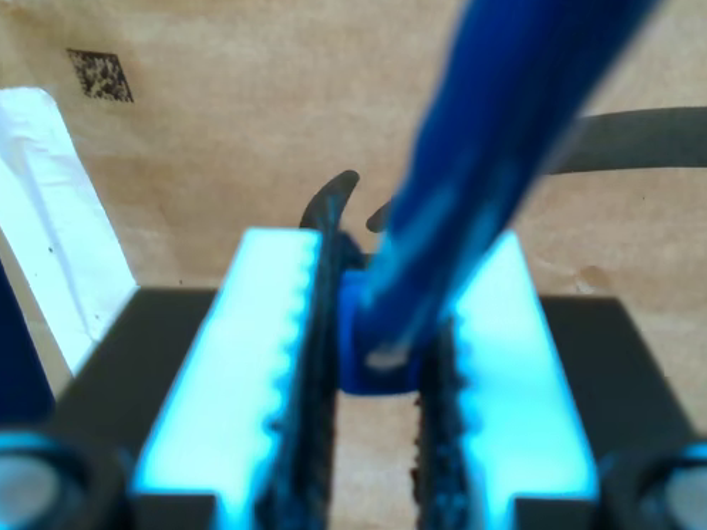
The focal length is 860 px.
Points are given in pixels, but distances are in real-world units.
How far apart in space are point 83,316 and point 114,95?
111 mm

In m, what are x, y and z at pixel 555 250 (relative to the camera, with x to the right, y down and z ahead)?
(0.079, -0.006, 0.335)

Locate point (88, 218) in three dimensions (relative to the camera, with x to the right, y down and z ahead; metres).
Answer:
(-0.098, -0.018, 0.331)

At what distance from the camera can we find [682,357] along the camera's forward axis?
357mm

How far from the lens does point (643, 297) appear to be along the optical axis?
342 mm

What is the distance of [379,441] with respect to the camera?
0.410m

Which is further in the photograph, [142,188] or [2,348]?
[2,348]

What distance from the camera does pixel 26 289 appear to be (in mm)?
364

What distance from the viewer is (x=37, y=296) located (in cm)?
36.3

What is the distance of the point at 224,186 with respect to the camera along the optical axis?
1.025 ft

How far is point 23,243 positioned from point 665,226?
0.246 m

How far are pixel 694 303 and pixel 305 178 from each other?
0.163 m

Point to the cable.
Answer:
[535, 91]

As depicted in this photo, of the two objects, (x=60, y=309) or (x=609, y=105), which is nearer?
(x=609, y=105)

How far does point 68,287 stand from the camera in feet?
1.171

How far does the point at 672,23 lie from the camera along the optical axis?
271mm

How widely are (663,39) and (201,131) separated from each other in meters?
0.155
